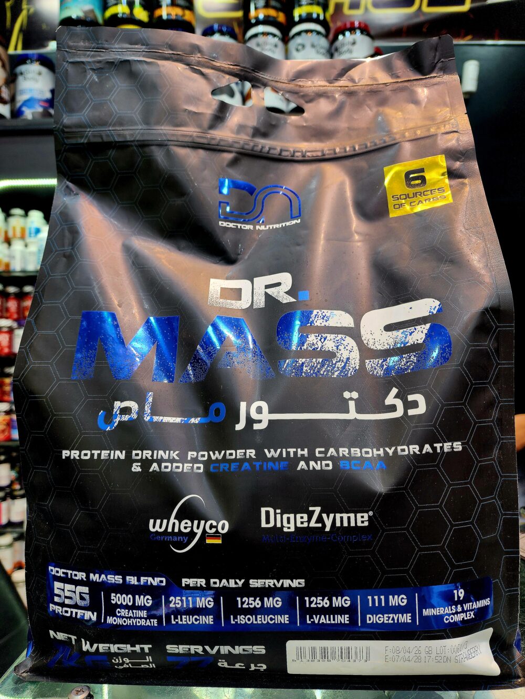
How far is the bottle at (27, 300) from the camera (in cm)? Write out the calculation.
Edges: (28, 285), (24, 320)
Actual size ≈ 14.1 cm
Size in pixels = √((28 - 24)² + (320 - 285)²) = 35 px
Focal length ≈ 460 px
Distance from the camera = focal length · actual size / size in pixels = 460 · 14.1 / 35 = 185.3 cm
